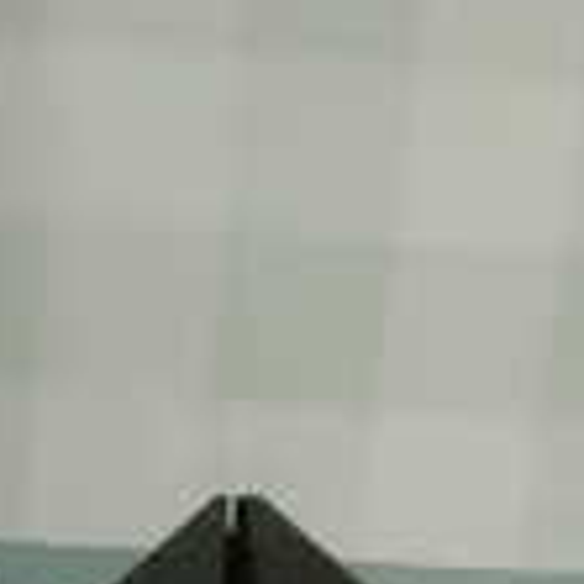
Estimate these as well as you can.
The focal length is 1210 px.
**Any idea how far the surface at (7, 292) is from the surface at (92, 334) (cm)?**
That's roughly 2.3cm.

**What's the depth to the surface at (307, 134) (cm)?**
Depth: 28.9cm.

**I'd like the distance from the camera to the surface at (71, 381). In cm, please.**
Estimated at 29.6cm.

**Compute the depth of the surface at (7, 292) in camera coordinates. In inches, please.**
Roughly 11.4in from the viewpoint.

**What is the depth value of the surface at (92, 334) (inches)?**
The depth is 11.6in.

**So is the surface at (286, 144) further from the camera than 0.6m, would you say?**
Nope.

